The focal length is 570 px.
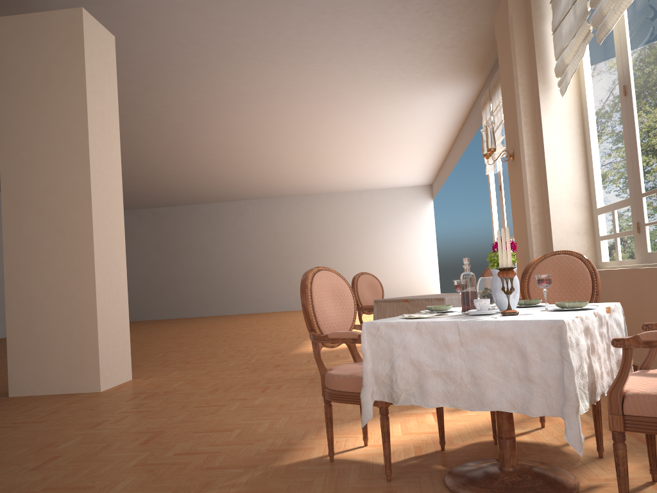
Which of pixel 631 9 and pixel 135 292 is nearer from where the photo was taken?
pixel 631 9

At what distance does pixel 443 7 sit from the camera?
22.1ft

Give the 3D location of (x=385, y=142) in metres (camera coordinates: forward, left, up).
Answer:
(13.09, -1.31, 2.56)

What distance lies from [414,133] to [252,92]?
15.0ft

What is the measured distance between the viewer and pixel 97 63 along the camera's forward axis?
5607 mm

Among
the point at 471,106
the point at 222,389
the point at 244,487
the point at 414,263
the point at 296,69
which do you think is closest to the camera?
the point at 244,487

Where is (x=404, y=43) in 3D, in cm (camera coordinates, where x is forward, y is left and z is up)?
(770, -103, 283)

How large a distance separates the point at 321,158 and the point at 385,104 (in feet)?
13.8

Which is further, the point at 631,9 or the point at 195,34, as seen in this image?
the point at 195,34

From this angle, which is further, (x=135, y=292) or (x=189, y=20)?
(x=135, y=292)

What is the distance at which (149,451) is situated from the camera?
3.09m

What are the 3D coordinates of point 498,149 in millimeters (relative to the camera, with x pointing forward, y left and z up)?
(7962, -2384, 1457)

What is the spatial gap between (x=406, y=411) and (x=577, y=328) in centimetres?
194

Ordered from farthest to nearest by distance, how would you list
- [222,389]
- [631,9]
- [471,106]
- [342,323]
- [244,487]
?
[471,106] > [222,389] > [631,9] > [342,323] > [244,487]

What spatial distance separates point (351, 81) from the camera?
897 centimetres

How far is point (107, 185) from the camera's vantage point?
563cm

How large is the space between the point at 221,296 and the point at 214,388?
50.5ft

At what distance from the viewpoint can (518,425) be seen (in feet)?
10.1

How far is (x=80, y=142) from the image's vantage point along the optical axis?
5.33 meters

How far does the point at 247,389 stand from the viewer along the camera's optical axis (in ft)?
15.8

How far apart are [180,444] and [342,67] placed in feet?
21.4

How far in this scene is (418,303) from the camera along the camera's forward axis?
4.47 metres

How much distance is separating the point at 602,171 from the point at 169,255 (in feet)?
57.6
